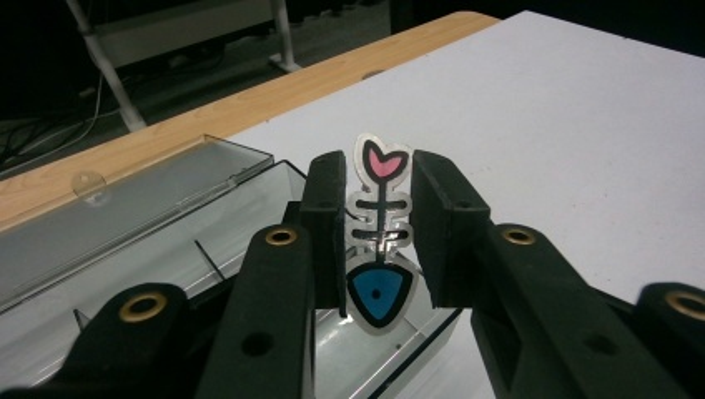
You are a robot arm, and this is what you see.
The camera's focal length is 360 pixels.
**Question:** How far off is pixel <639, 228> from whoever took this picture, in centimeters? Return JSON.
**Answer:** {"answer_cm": 22}

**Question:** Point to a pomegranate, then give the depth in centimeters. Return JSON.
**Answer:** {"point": null, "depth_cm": null}

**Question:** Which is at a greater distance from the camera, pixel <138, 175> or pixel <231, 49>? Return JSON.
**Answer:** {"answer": "pixel <231, 49>"}

